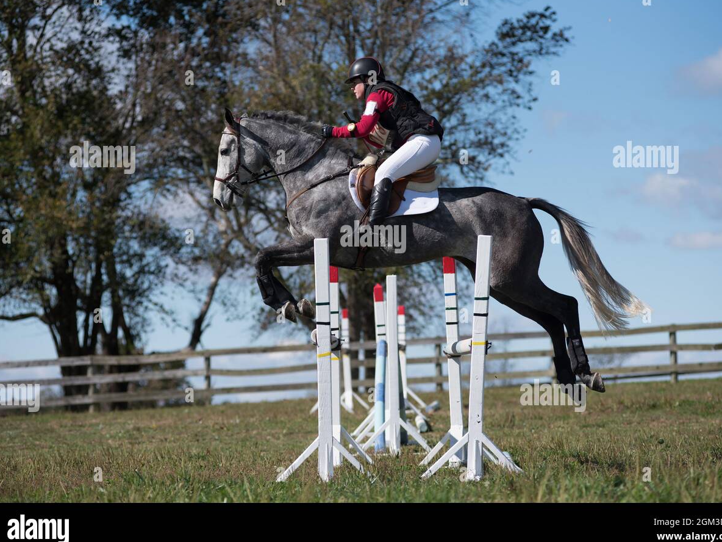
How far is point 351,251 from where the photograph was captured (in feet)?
21.7

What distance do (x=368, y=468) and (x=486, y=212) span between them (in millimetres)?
2325

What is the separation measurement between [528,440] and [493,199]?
312 cm

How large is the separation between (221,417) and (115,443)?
464 centimetres

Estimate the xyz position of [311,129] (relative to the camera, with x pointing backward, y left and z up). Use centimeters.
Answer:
(-708, 45, 128)

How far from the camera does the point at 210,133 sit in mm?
20538

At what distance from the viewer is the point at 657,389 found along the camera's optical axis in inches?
644

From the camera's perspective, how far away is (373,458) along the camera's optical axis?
7.16m

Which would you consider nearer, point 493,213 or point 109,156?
point 493,213

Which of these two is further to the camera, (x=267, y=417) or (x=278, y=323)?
(x=278, y=323)

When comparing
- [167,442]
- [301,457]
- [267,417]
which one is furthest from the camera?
[267,417]

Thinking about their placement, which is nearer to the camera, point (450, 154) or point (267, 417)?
point (267, 417)

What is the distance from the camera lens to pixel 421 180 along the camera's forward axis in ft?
21.8

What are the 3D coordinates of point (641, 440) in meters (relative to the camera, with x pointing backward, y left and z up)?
(-7.86, -2.84, -1.72)

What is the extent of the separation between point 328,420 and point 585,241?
2938 millimetres

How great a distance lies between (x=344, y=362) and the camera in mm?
14316

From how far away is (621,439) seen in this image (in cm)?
814

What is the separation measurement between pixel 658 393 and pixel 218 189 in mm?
11173

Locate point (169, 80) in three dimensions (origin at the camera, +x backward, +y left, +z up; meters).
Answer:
(-21.00, 5.13, 5.12)

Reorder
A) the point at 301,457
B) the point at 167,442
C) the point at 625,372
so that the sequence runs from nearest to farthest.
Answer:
the point at 301,457 → the point at 167,442 → the point at 625,372

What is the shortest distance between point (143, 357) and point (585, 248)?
15.7 metres

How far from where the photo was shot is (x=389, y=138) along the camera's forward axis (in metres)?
6.76

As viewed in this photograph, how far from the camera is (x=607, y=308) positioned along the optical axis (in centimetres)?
696
